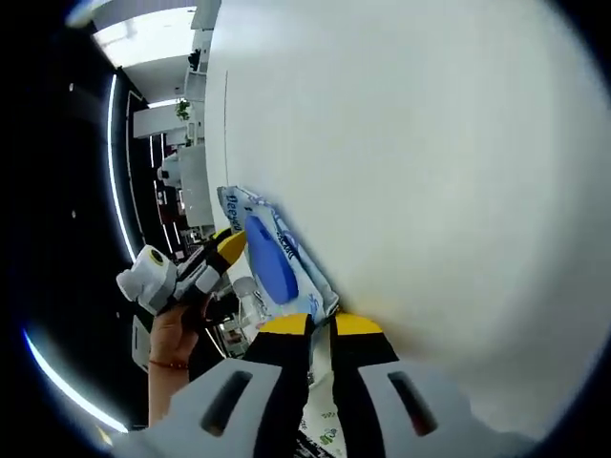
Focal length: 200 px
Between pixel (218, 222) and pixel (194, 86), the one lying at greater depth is pixel (194, 86).
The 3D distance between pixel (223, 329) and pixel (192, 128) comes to 4.70 m.
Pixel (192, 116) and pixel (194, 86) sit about 1.17 m from each other.
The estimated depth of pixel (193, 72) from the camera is 1.48 m.
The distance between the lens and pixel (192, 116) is 2.49 m.
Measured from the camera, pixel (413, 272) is 0.06 m away.
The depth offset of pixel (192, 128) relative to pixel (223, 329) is -0.73 m.
